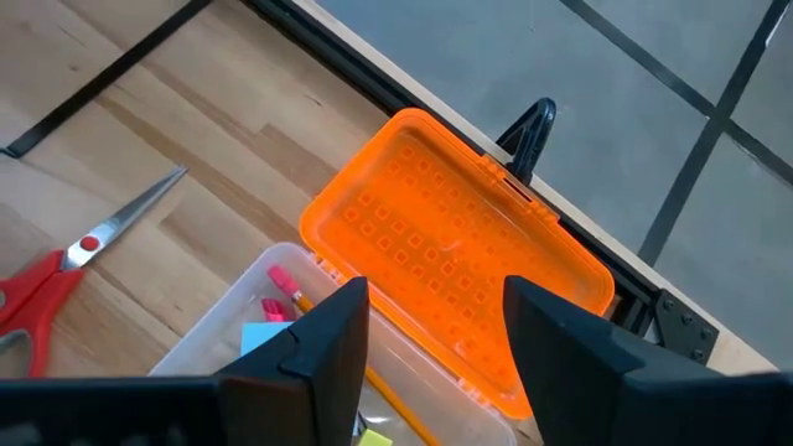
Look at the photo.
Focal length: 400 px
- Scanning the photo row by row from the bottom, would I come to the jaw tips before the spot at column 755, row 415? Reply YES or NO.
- NO
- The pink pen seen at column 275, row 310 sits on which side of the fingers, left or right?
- left
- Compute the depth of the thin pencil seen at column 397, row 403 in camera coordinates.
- 11.5 inches
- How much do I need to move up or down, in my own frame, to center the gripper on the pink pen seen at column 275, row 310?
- 3.9 inches down
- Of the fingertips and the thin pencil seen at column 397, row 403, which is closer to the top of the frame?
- the fingertips
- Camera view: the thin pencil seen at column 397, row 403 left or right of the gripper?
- left
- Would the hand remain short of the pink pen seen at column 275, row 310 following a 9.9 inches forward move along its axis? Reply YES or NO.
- NO
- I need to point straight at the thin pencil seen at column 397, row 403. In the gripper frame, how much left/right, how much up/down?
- 0.7 inches left; 6.7 inches down
